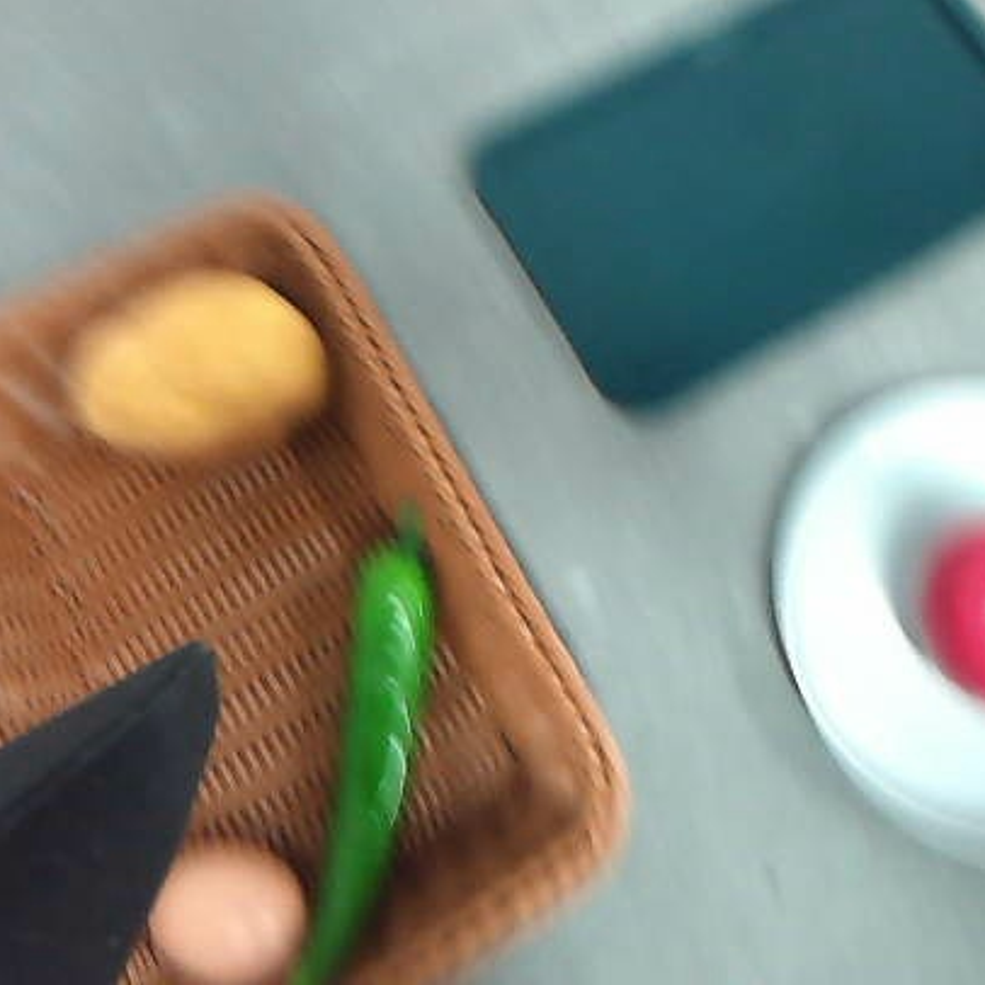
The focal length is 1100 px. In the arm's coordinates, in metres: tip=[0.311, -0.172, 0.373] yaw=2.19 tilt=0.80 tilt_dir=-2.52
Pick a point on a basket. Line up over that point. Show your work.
Basket: at (59, 561)
Going straight down, the gripper lands at: (636, 851)
Offset right in the picture ≈ -0.241 m
Offset up in the picture ≈ 0.112 m
Picture right, in the arm's axes = (cos(yaw), sin(yaw)) = (cos(2.19), sin(2.19)) = (-0.580, 0.814)
Picture up, in the arm's axes = (-sin(yaw), cos(yaw)) = (-0.814, -0.580)
Move = offset right · picture right + offset up · picture up = -0.241 · (-0.580, 0.814) + 0.112 · (-0.814, -0.580) = (0.049, -0.261) m
Goal = tip + move = (0.311, -0.172) + (0.049, -0.261) = (0.360, -0.433) m
Distance to move = √(0.049² + (-0.261)²) = 0.266 m
Already lined up (within 0.02 m)? 0.266 ≥ 0.02, so no
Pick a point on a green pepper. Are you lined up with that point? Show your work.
Green pepper: at (394, 646)
Going straight down, the gripper lands at: (636, 851)
Offset right in the picture ≈ -0.093 m
Offset up in the picture ≈ 0.070 m
Picture right, in the arm's axes = (cos(yaw), sin(yaw)) = (cos(2.19), sin(2.19)) = (-0.580, 0.814)
Picture up, in the arm's axes = (-sin(yaw), cos(yaw)) = (-0.814, -0.580)
Move = offset right · picture right + offset up · picture up = -0.093 · (-0.580, 0.814) + 0.070 · (-0.814, -0.580) = (-0.003, -0.116) m
Goal = tip + move = (0.311, -0.172) + (-0.003, -0.116) = (0.308, -0.288) m
Distance to move = √((-0.003)² + (-0.116)²) = 0.116 m
Lined up (within 0.02 m)? 0.116 ≥ 0.02, so no
